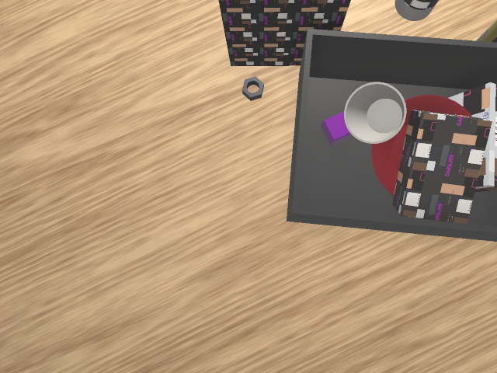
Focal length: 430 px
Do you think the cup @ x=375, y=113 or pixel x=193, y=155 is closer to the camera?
cup @ x=375, y=113
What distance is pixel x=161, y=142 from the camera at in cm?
84.9
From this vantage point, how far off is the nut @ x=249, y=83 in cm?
84.7
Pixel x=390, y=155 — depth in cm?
74.3
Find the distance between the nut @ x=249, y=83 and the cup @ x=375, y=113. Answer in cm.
26.0
